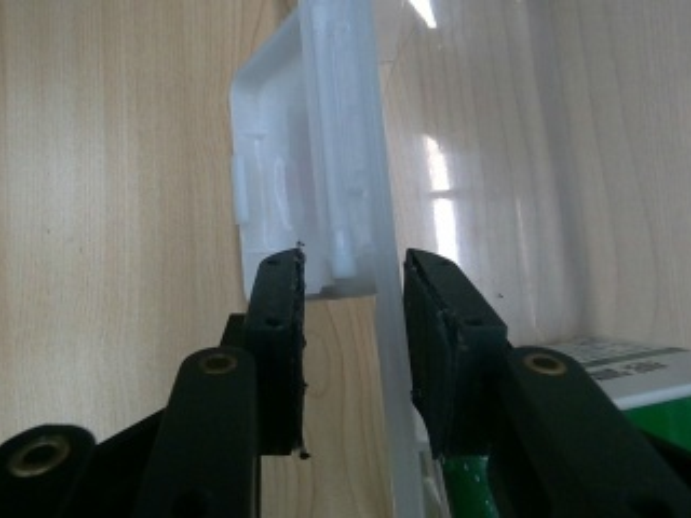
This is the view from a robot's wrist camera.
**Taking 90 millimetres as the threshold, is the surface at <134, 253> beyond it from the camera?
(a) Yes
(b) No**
a

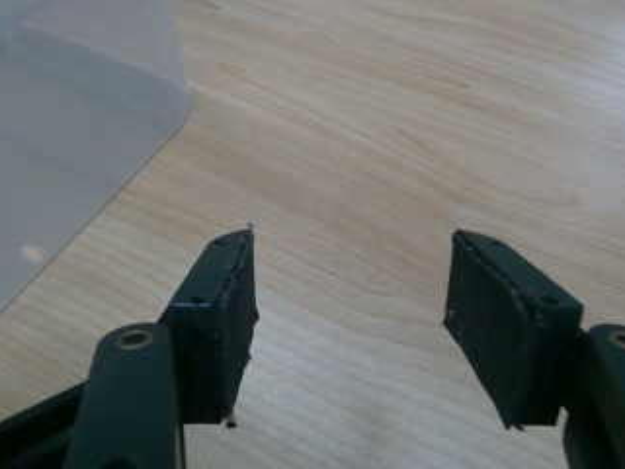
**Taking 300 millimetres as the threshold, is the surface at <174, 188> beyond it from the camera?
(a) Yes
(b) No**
b

